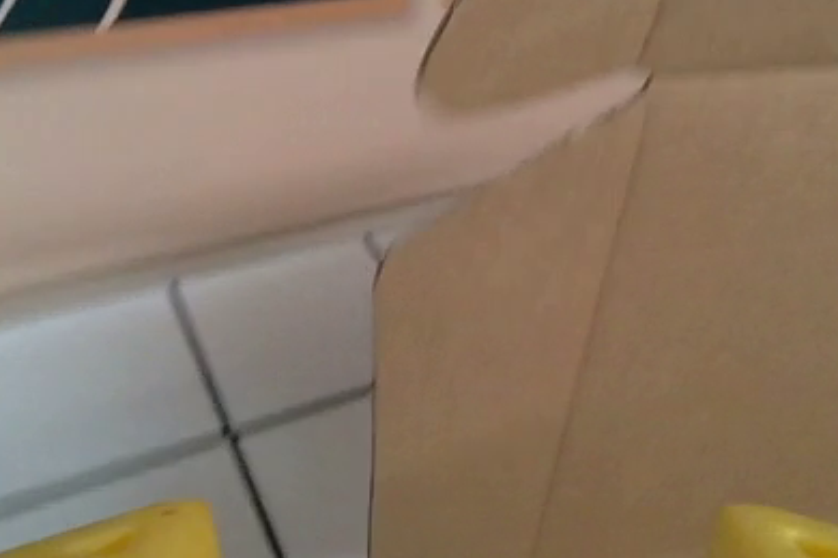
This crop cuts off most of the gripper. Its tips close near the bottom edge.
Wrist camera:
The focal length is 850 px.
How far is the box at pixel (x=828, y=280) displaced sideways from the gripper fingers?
8.1cm right.
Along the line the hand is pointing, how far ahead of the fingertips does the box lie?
9.3cm.
